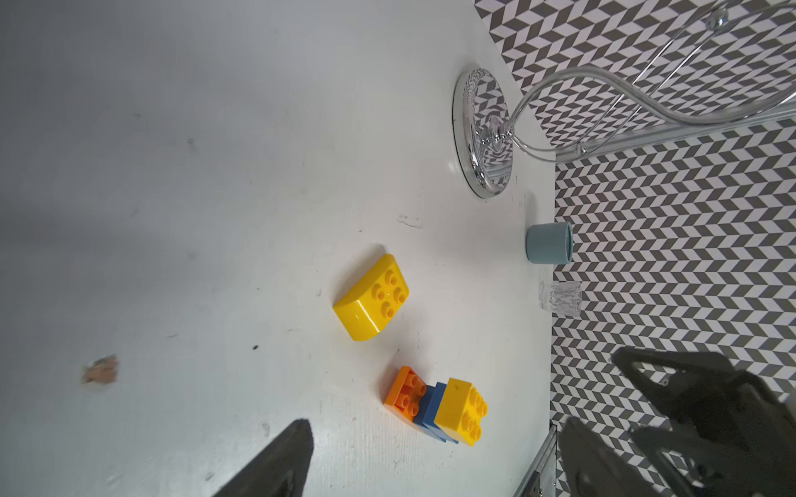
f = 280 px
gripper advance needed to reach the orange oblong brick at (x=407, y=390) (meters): 0.107
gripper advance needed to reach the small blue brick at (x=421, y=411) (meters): 0.102
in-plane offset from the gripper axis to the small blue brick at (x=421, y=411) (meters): right: 0.002, down: 0.131
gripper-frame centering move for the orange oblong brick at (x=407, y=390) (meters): left: 0.009, down: 0.113
